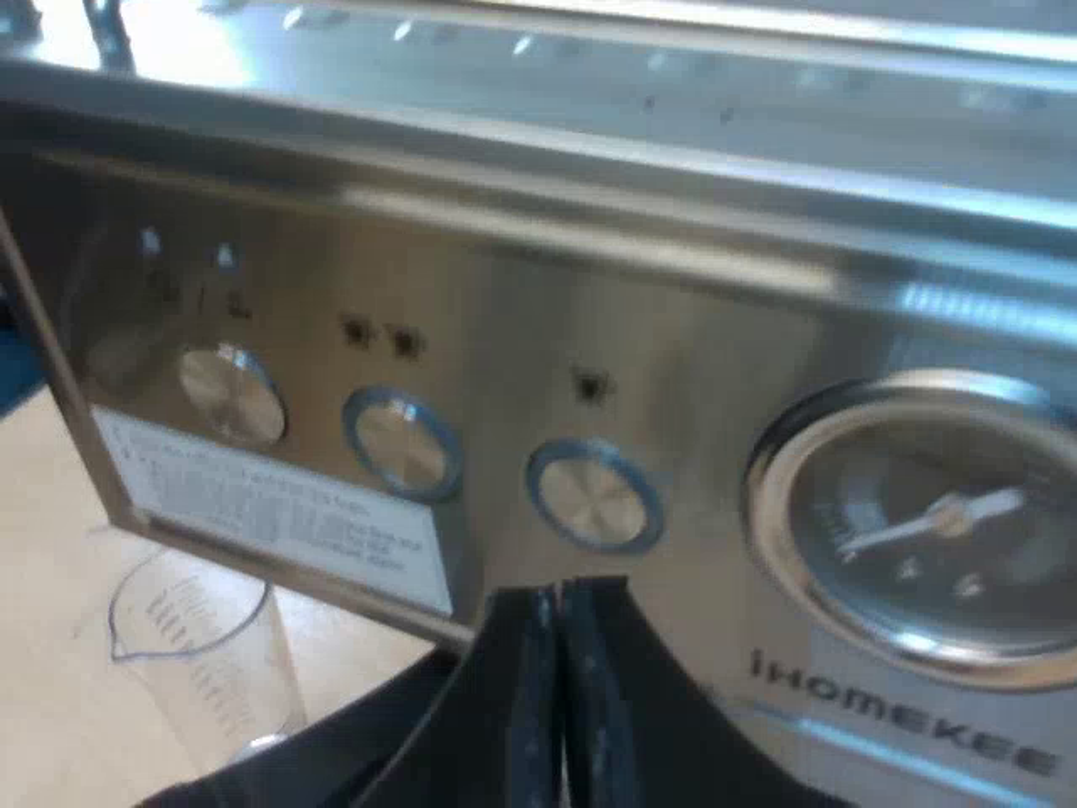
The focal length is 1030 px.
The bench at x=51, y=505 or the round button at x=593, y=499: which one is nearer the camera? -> the round button
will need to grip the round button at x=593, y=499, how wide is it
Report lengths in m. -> 0.020 metres
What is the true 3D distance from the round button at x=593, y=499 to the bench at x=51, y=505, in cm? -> 48.3 centimetres
